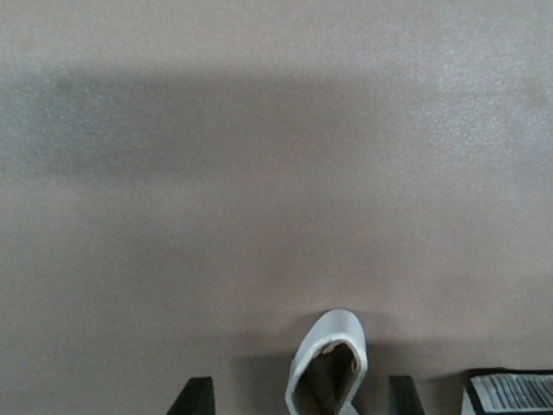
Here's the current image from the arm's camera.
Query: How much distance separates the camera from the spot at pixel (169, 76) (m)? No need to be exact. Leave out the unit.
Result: 0.15
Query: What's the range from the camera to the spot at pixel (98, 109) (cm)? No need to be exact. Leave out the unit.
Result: 16
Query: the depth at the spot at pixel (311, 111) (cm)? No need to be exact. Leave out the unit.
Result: 15
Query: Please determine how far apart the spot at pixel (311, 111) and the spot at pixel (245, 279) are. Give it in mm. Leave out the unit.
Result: 55
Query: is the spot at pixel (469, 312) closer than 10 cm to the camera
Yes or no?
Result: no
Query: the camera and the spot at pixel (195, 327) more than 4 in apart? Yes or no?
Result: yes
